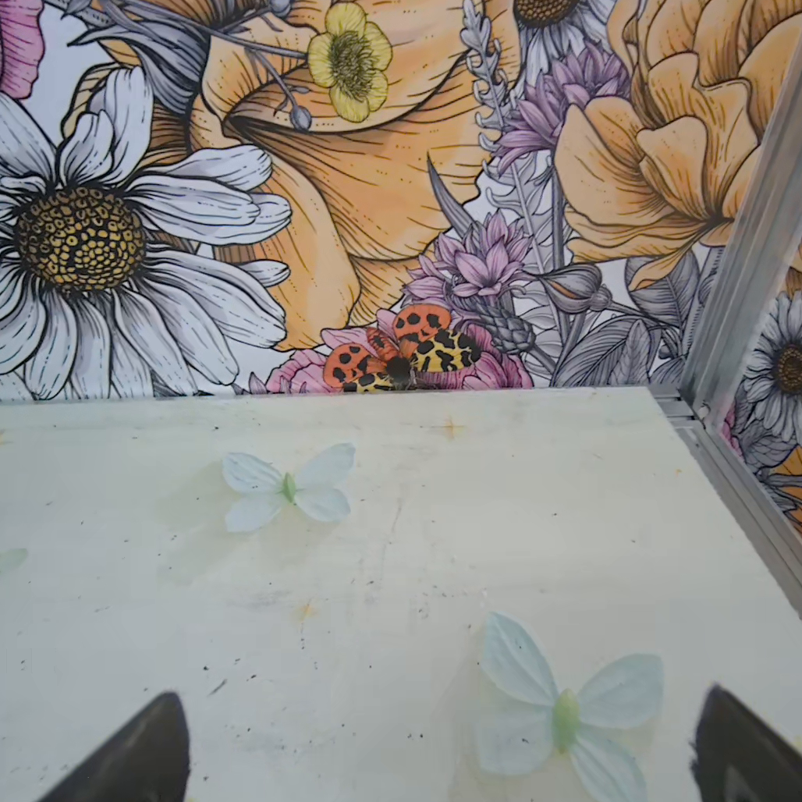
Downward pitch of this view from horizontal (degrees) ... 36
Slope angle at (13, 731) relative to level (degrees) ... 0
